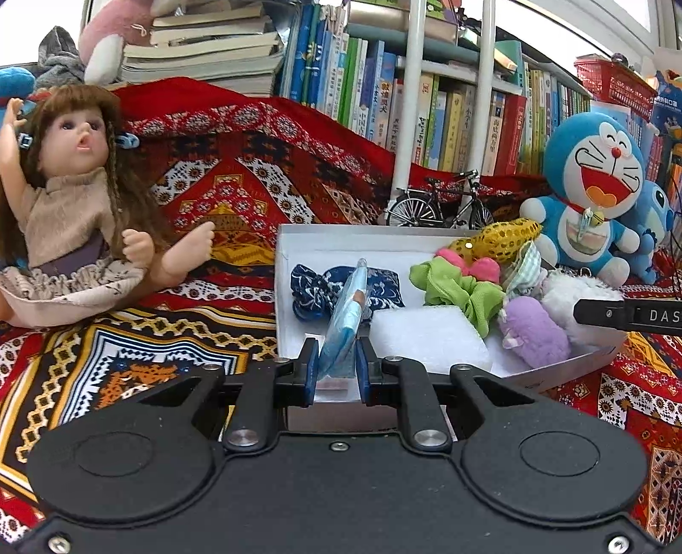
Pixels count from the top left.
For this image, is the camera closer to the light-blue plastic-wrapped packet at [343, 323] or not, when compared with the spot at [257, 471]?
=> no
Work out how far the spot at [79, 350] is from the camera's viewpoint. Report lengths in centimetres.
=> about 16.4 centimetres
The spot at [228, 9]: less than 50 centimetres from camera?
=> yes
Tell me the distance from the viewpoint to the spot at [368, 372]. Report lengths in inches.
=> about 4.1 inches
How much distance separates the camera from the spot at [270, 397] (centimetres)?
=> about 7.7 centimetres
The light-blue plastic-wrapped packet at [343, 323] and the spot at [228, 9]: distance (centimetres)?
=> about 38.2 centimetres
